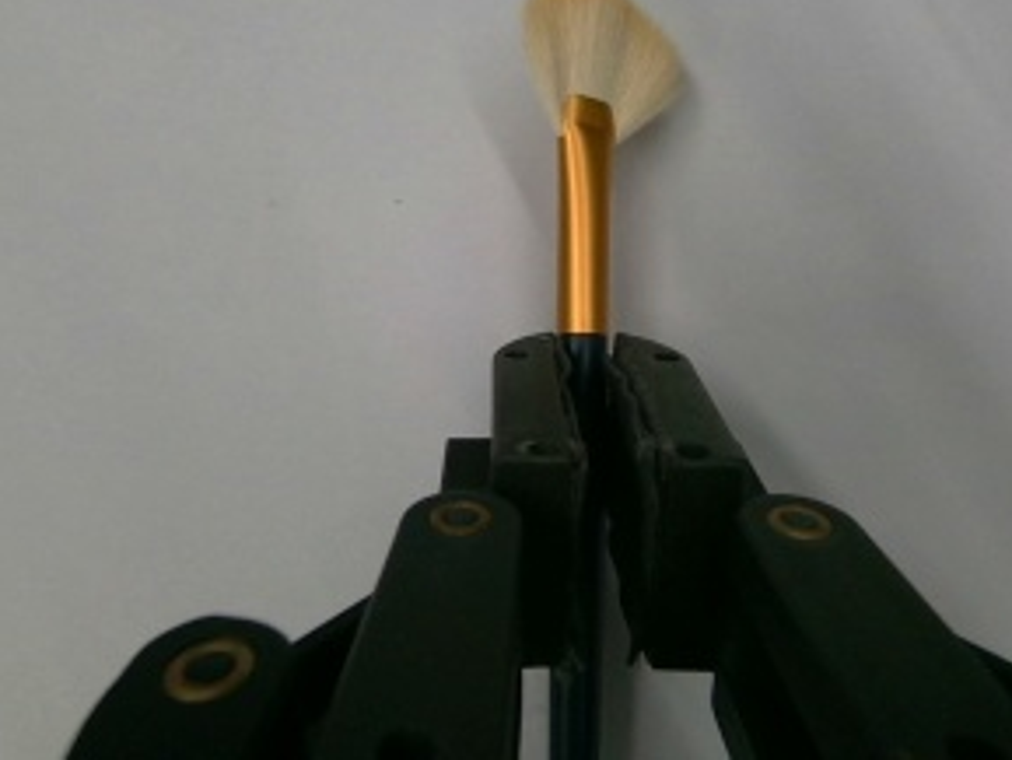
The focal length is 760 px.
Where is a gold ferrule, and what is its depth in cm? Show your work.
Pixel: (586, 124)
Opposite edges: (584, 331), (588, 100)
Apparent size = √((588 − 584)² + (331 − 100)²) = 231 px
Real size ≈ 2.8 cm
Distance from the camera = focal length × real size / apparent size = 760 × 2.8 / 231 = 9.2 cm
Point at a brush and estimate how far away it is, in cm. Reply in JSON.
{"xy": [604, 54], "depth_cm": 9.6}
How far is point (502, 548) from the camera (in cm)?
6.3
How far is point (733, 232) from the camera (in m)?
0.121
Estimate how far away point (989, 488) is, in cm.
10.9
